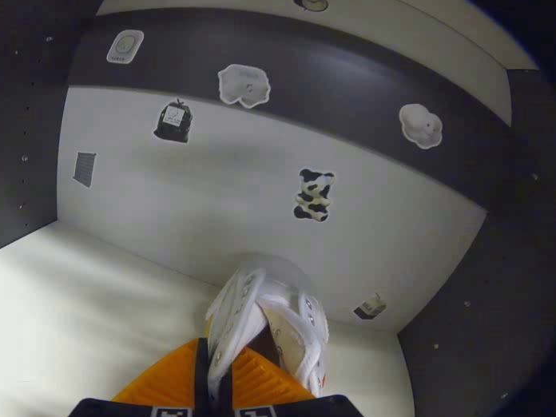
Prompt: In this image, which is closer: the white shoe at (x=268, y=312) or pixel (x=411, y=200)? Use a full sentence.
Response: Comparing the white shoe at (x=268, y=312) and pixel (x=411, y=200), the smaller distance from the camera belongs to the white shoe at (x=268, y=312).

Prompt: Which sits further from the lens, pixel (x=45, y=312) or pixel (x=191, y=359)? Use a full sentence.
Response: Of pixel (x=191, y=359) and pixel (x=45, y=312), the one farther from the camera is pixel (x=45, y=312).

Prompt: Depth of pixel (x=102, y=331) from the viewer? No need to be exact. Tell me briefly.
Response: From the lens, pixel (x=102, y=331) is about 6 inches away.

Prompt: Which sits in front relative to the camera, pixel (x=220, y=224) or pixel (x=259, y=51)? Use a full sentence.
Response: In the depth comparison of pixel (x=220, y=224) and pixel (x=259, y=51), the closer one is pixel (x=259, y=51).

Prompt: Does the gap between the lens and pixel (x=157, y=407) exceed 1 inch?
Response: Yep

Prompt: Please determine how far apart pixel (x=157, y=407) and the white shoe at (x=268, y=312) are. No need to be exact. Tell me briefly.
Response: Straight-line distance, pixel (x=157, y=407) to the white shoe at (x=268, y=312): 3 inches.

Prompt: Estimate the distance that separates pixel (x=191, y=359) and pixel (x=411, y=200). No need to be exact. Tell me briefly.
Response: The 3D distance between pixel (x=191, y=359) and pixel (x=411, y=200) comes to 9 inches.

